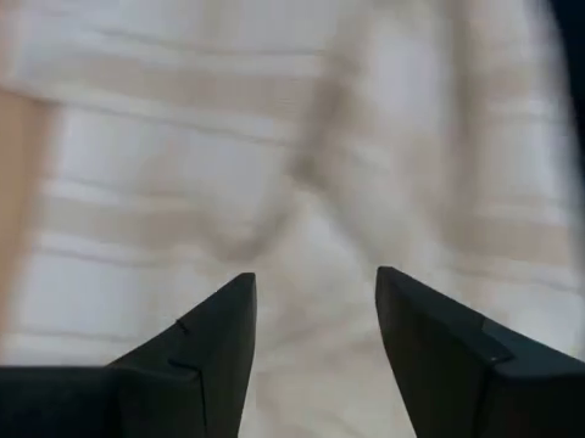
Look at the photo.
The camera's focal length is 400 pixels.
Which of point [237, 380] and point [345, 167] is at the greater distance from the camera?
point [345, 167]

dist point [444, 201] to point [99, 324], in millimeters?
about 207 mm

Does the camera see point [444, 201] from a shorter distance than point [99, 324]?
no

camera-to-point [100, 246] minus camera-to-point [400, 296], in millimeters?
about 116 mm

